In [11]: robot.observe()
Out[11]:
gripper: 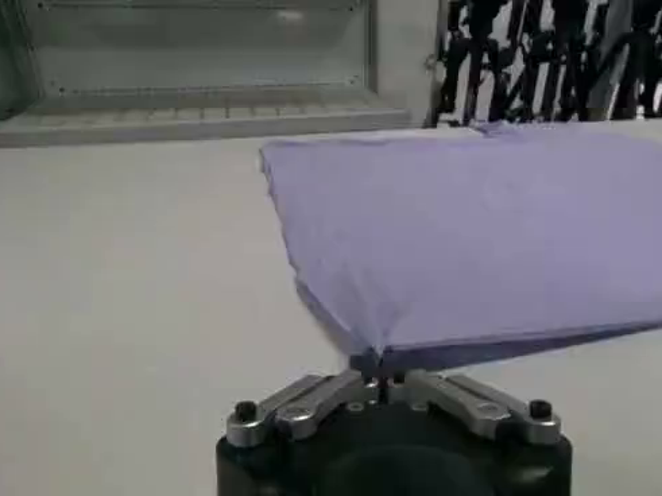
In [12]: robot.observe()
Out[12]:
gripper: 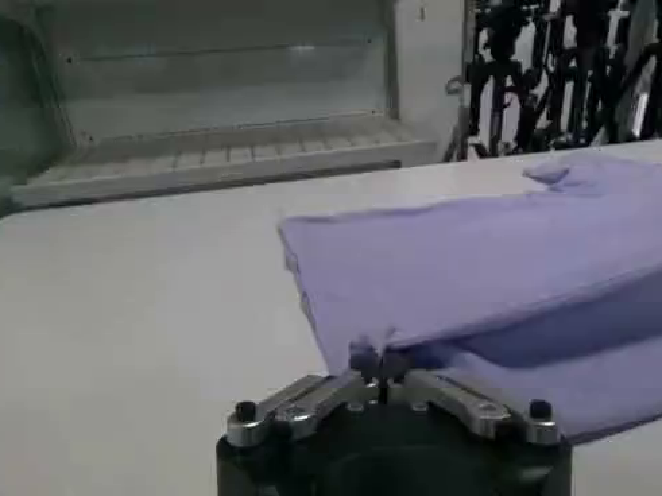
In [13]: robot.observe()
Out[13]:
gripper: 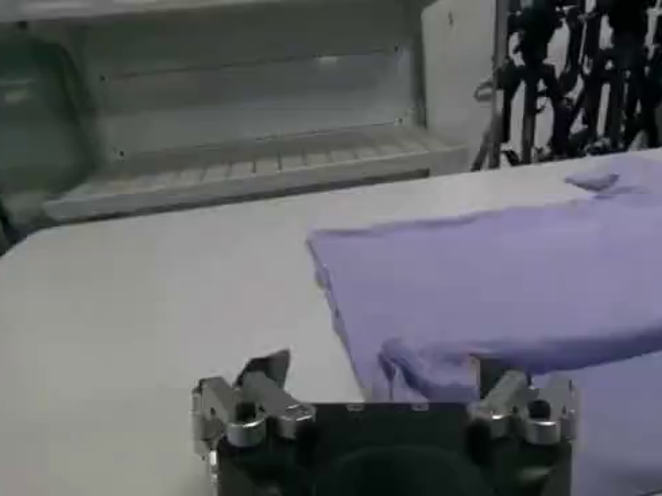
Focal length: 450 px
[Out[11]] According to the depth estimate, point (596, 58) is 139.9 centimetres from the camera.
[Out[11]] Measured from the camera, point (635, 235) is 36.5 centimetres away.
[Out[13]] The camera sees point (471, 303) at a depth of 31.7 centimetres.
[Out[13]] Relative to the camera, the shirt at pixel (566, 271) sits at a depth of 34.2 centimetres.
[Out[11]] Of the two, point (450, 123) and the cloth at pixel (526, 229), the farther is point (450, 123).
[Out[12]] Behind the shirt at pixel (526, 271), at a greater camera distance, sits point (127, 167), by 64.2 centimetres.
